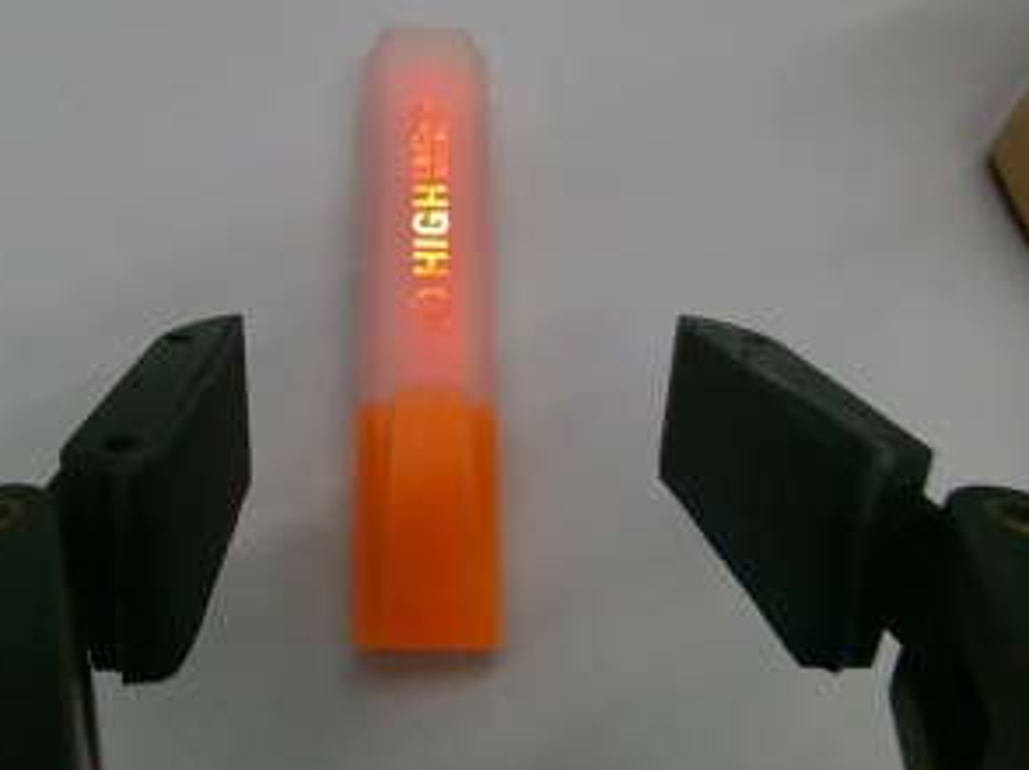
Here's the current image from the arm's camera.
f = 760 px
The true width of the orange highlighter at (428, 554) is 0.9 in.
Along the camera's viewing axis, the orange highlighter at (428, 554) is 4.8 in out.
